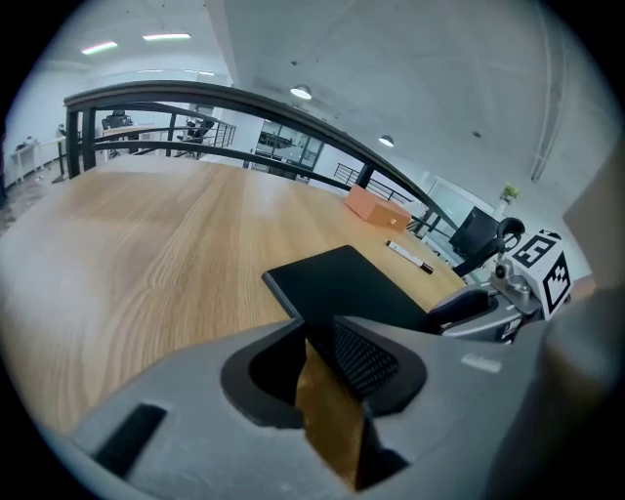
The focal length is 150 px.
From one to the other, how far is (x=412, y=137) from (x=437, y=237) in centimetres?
436.7

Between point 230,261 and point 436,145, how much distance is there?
5.569 m

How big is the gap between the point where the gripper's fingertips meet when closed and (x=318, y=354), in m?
0.041

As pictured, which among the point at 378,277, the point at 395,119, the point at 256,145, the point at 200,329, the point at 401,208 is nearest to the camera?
the point at 200,329

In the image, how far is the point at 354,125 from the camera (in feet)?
14.868

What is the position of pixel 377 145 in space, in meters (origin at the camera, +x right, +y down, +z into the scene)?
(2.299, -3.874, 4.755)

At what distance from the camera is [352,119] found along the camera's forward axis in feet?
14.068

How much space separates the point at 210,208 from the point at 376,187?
5.941m

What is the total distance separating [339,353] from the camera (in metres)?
0.098

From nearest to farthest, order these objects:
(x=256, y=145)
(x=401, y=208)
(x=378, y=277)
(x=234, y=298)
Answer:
(x=234, y=298) < (x=378, y=277) < (x=401, y=208) < (x=256, y=145)

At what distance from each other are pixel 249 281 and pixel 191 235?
93mm

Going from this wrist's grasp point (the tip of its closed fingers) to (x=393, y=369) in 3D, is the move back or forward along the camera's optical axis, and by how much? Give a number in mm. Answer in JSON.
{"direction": "back", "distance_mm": 58}

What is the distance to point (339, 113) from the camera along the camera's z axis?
4249mm

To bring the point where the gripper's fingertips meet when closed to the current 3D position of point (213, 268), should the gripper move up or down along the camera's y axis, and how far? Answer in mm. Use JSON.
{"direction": "up", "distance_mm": 33}

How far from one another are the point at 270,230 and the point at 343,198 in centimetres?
47.0

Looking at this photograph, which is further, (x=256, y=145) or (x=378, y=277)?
(x=256, y=145)

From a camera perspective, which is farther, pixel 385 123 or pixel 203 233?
pixel 385 123

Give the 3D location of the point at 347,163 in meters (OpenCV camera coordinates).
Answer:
(1.288, -3.603, 5.778)

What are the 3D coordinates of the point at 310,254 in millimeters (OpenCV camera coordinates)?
(-10, 10, 204)

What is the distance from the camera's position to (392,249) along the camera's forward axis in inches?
13.96

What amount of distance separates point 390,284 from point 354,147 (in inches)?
27.15

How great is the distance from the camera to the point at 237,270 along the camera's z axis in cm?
13.4

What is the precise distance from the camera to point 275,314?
115 mm

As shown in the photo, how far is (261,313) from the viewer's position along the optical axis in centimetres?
11.1

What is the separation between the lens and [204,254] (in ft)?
0.426

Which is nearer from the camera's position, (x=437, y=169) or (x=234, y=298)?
(x=234, y=298)

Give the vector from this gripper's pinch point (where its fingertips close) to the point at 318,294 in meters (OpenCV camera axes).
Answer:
(-0.006, -0.007, 0.031)
